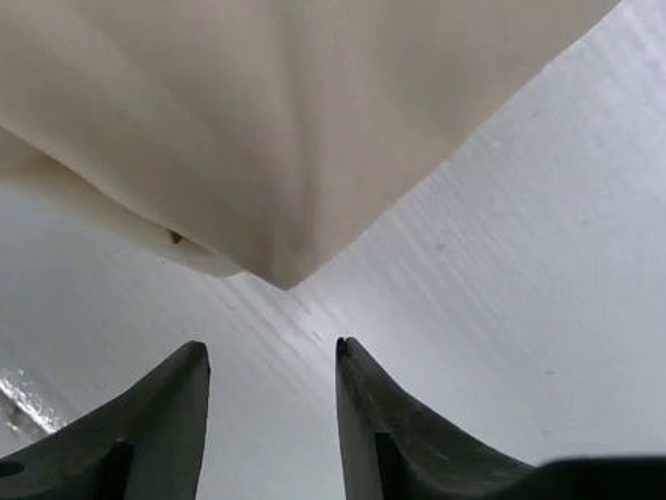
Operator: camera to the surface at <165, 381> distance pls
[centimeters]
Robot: 11.0 cm
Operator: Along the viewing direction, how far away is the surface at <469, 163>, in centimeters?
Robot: 17.4 cm
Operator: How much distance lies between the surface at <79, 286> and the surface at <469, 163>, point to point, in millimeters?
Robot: 128 mm
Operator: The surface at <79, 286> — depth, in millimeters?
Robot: 196 mm
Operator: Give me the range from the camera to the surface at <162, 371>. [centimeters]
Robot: 11.4 cm
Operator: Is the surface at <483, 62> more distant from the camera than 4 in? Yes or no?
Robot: Yes
